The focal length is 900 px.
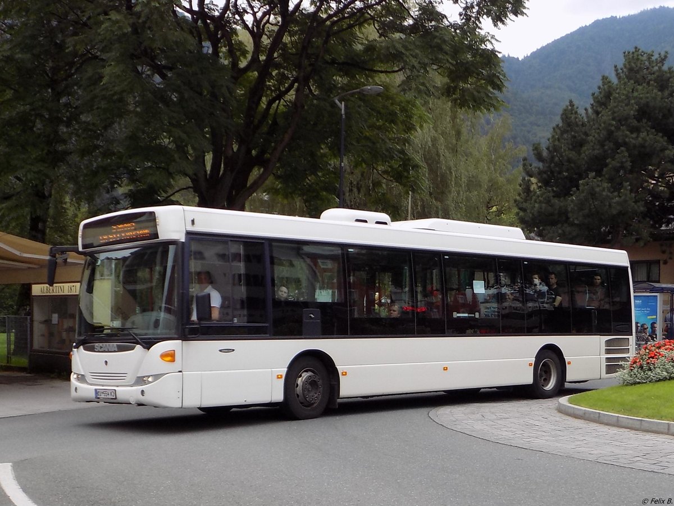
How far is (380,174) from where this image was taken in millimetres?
28688

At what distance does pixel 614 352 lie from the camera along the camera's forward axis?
61.0 ft

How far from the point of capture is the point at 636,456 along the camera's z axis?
9.51 metres

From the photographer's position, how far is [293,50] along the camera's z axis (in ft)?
85.6

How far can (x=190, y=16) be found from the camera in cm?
2386

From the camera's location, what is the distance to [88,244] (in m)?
13.0

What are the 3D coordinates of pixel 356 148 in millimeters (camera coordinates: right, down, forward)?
(573, -2993, 25859)

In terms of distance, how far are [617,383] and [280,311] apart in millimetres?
7954

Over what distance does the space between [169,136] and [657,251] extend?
31.3 m

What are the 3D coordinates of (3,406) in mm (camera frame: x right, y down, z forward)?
(-6065, 2795, 16375)

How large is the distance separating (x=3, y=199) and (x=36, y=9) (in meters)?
5.02

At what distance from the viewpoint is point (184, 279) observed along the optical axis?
11.7 meters

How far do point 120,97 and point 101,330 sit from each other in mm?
9353

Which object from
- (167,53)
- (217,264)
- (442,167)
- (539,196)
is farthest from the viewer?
(539,196)

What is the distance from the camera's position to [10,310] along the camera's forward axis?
5528cm

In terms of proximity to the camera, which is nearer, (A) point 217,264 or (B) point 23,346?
(A) point 217,264

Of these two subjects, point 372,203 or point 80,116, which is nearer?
point 80,116

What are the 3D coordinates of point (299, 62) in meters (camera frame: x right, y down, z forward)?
(-1.02, -5.18, 24.47)

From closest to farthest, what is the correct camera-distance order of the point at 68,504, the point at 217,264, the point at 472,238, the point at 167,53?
the point at 68,504 → the point at 217,264 → the point at 472,238 → the point at 167,53

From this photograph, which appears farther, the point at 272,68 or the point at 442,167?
the point at 442,167

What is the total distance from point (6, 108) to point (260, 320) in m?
13.0

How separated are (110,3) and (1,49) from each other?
3.26m

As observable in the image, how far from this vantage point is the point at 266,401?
40.7 feet
